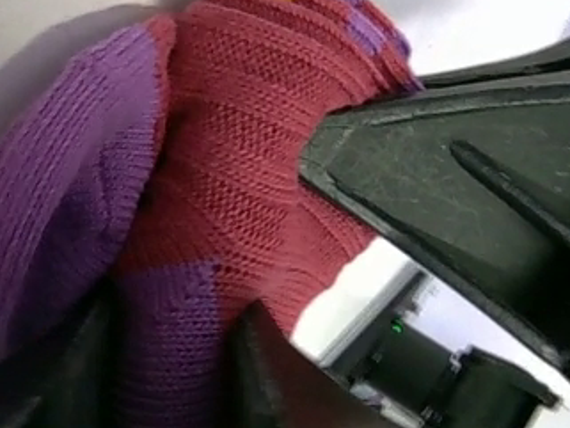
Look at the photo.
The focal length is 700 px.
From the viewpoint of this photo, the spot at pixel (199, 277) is 122 mm away.
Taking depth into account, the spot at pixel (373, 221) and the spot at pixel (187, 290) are 49 mm apart.
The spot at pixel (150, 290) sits 121 mm from the camera.
